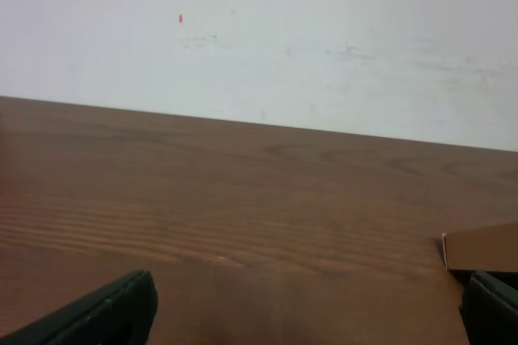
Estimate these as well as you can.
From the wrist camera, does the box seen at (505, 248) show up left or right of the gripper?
right

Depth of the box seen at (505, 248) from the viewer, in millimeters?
265 millimetres

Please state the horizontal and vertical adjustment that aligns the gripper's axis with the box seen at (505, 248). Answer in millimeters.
162 millimetres right; 99 millimetres down

